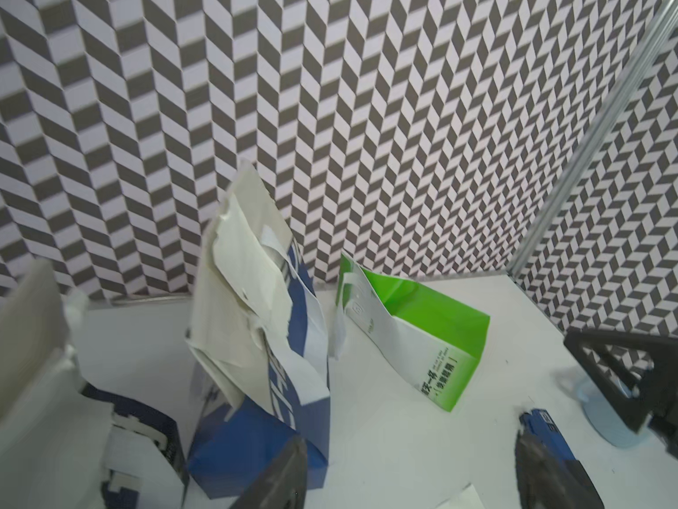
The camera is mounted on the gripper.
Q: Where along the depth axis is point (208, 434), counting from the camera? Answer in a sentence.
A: The camera is separated from point (208, 434) by 24.2 cm.
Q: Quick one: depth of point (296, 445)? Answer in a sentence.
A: In this image, the depth of point (296, 445) is roughly 8.5 cm.
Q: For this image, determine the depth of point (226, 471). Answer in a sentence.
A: Measured from the camera, point (226, 471) is 25.3 cm away.
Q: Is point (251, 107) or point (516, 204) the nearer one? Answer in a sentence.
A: In the depth comparison of point (251, 107) and point (516, 204), the closer one is point (251, 107).
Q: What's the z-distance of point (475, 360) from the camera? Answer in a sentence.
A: From the viewpoint of this photo, point (475, 360) is 36.8 cm away.
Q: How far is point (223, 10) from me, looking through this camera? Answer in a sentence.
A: Point (223, 10) has a depth from the camera of 35.9 cm.
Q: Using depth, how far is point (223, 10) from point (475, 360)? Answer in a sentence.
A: The distance from point (223, 10) to point (475, 360) is 47.8 cm.
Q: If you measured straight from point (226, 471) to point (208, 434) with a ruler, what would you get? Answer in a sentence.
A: Point (208, 434) lies at a distance from point (226, 471) of about 3.8 cm.
